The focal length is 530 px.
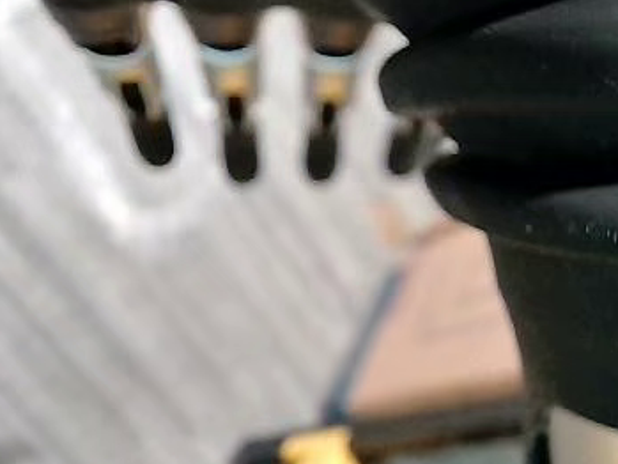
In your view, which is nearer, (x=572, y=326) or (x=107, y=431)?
(x=572, y=326)

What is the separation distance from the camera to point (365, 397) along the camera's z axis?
0.759 m

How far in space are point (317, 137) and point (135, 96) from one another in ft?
0.173

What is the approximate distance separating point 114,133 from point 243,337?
0.362 metres

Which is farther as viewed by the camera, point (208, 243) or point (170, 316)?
point (208, 243)

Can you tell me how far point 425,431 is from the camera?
1.715ft

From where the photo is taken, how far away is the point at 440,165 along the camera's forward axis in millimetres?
75

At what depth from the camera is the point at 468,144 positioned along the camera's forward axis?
6.6cm

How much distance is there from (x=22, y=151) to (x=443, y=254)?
71.7 centimetres

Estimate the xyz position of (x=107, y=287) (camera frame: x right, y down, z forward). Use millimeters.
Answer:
(-265, 73, 676)

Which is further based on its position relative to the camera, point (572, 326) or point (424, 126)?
point (424, 126)

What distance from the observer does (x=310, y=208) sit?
42.55 inches

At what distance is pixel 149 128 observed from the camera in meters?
0.156

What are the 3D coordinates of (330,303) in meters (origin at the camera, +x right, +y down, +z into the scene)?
(0.040, 0.137, 1.006)

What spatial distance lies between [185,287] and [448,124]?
2.411 feet

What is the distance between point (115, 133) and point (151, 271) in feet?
0.710

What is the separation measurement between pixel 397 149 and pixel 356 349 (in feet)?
2.521

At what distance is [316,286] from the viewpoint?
99.3 centimetres

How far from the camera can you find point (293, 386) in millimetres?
849

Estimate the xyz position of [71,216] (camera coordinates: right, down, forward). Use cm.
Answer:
(-31.0, -2.0, 67.7)

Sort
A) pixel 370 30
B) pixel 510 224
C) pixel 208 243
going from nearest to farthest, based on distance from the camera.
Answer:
pixel 510 224 < pixel 370 30 < pixel 208 243

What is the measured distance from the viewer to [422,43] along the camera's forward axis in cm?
6.5

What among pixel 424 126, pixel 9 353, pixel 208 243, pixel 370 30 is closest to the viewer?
pixel 370 30
